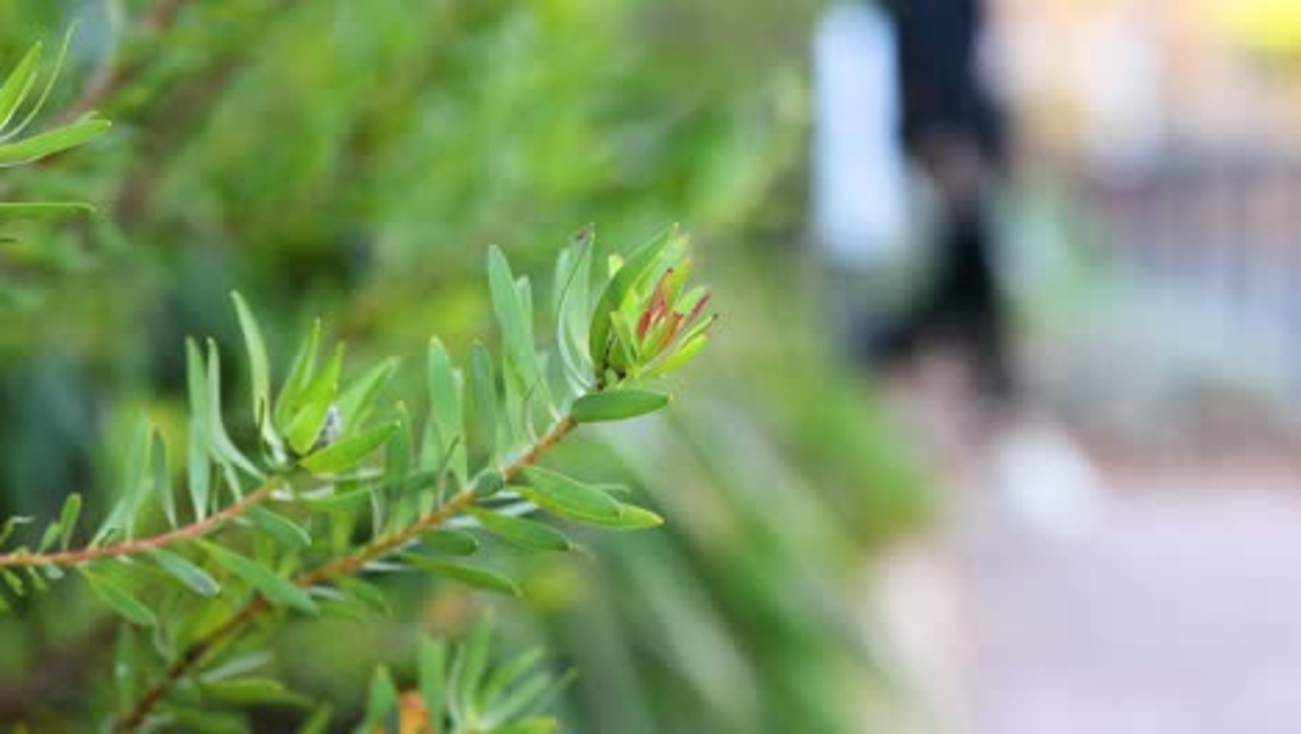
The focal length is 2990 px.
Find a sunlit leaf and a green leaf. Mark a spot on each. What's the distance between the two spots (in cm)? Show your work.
Sunlit leaf: at (465, 574), depth: about 65.9 cm
Green leaf: at (198, 432), depth: about 66.4 cm
Difference across the image: about 6.7 cm
Depth difference = 66.4 - 65.9 = 0.5 cm
Total distance = sqrt(difference across the image^2 + depth difference^2) = sqrt(6.7^2 + 0.5^2) = 6.7 cm
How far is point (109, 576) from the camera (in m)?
0.665
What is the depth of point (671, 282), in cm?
62.6
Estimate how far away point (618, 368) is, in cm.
62.3
